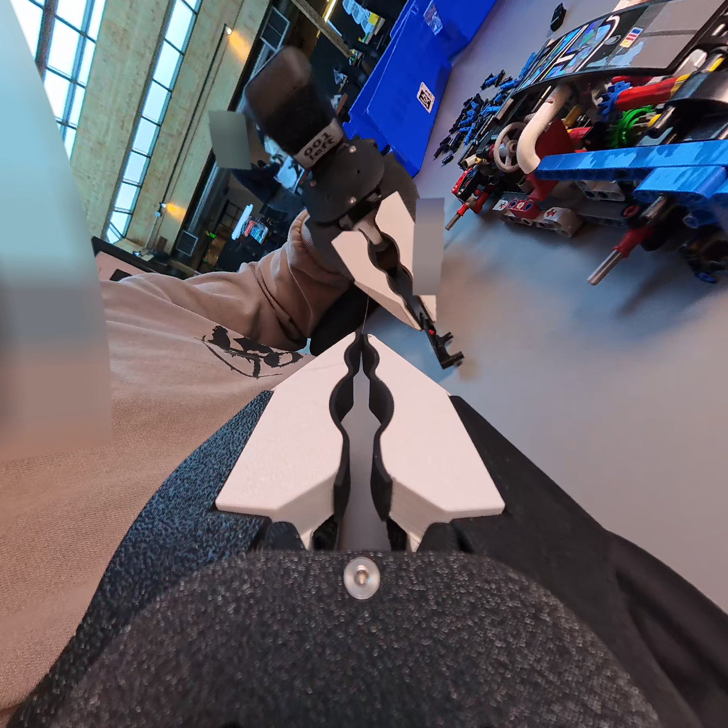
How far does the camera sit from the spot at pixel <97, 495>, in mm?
179 mm

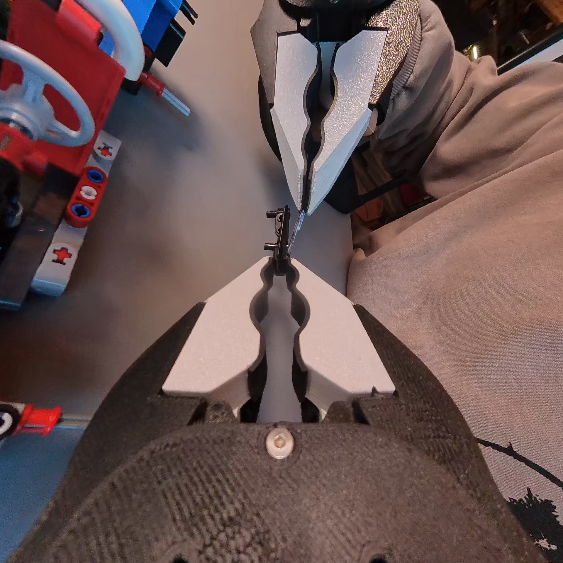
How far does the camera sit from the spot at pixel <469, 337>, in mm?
204 mm

